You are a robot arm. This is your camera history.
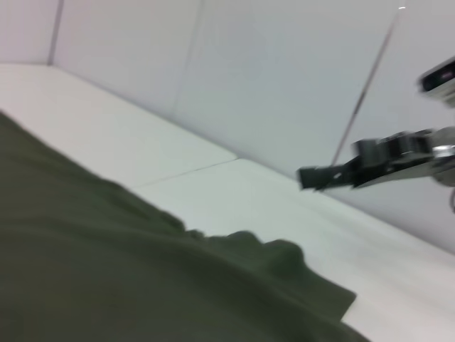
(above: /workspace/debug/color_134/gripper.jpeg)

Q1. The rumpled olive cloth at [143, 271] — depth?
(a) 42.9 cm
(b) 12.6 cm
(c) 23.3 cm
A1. a

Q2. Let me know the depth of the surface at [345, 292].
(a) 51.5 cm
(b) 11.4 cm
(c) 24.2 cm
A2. a

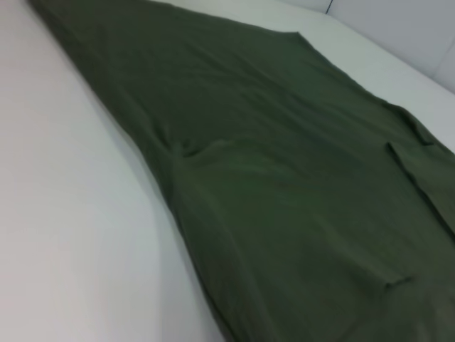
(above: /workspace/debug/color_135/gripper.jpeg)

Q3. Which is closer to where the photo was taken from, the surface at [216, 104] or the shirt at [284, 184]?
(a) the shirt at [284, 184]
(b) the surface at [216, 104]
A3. a

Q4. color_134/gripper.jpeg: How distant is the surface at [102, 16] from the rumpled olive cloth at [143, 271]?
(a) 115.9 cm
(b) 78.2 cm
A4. b

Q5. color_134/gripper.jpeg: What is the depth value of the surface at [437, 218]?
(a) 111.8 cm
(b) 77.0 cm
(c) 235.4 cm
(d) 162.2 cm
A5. b

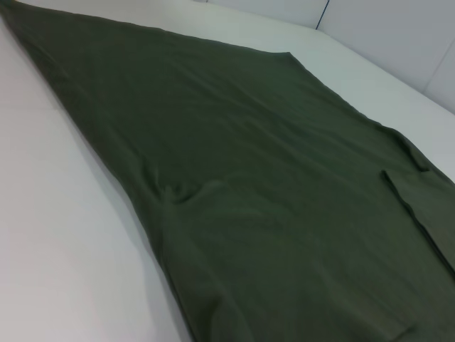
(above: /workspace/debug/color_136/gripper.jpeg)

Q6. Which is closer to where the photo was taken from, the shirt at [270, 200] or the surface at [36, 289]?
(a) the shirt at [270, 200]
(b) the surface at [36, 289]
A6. b

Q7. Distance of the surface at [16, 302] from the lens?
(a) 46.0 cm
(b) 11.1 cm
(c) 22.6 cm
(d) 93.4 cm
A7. c

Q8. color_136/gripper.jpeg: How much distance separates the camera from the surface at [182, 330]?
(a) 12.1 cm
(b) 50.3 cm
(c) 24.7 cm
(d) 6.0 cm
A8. c

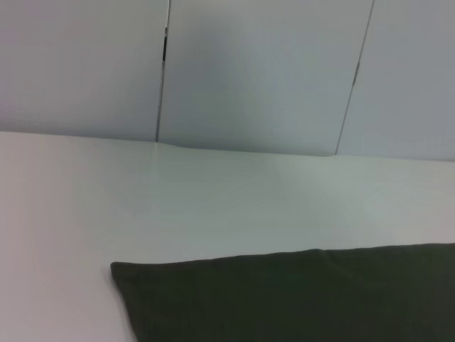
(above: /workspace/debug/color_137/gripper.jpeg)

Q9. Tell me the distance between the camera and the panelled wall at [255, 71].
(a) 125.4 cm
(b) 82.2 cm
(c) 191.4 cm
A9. b

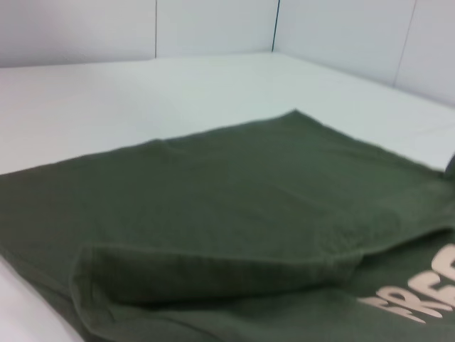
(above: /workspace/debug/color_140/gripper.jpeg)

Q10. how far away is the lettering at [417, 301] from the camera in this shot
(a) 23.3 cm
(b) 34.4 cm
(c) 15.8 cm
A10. b

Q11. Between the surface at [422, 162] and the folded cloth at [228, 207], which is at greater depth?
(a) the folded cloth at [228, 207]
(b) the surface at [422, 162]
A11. b

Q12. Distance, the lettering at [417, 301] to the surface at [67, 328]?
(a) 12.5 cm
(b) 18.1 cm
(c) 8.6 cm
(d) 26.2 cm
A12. d

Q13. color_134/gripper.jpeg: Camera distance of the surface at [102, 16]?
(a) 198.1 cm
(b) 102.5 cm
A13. b

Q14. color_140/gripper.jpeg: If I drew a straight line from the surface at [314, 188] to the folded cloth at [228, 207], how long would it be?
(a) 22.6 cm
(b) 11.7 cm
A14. b

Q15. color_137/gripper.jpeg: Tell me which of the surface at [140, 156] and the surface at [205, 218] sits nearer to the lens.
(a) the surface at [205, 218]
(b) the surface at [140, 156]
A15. a

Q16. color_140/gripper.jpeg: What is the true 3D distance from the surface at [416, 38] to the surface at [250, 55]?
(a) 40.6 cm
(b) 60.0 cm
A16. a

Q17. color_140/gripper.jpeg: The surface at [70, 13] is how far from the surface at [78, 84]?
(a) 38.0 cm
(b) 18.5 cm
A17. b

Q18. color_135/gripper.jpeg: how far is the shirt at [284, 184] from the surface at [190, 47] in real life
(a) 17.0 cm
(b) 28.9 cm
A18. b

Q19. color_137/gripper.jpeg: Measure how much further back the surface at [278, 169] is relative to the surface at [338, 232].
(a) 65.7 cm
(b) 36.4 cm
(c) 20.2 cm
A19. c

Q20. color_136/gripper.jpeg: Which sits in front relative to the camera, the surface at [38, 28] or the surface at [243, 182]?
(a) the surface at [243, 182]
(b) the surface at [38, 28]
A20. a

